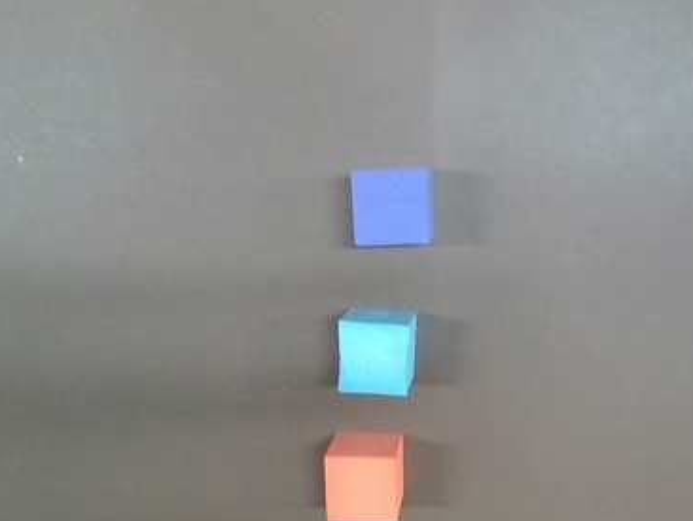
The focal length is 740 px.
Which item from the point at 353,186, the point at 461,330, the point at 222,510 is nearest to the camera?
the point at 353,186

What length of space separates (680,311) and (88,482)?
57.8cm

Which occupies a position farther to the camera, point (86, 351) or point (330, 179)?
point (86, 351)

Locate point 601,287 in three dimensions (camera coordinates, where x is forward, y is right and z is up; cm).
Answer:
(61.6, 22.2, -2.3)

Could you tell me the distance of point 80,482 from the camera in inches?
28.97

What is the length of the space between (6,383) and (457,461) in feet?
1.42

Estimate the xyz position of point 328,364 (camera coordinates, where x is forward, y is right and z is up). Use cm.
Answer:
(67.3, -1.5, -9.5)

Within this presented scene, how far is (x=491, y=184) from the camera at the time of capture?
0.62 meters

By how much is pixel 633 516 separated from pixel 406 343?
0.27m

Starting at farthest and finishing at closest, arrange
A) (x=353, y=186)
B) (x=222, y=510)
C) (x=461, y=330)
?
(x=222, y=510), (x=461, y=330), (x=353, y=186)

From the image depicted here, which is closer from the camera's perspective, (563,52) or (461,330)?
(563,52)

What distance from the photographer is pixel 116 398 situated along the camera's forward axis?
717mm

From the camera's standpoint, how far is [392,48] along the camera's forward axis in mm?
625

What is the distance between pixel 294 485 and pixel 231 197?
0.27 meters

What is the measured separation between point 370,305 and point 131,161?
0.24m

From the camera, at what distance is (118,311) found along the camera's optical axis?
2.313ft

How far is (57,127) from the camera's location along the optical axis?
2.272 ft

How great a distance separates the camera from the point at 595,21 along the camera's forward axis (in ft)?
1.94

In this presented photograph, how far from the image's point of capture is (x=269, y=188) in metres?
0.66

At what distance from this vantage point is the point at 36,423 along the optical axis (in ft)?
2.41

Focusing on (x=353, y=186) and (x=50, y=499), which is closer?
(x=353, y=186)

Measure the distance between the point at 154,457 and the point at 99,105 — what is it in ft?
1.07

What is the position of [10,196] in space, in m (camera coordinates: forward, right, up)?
(0.710, -0.298, 0.056)
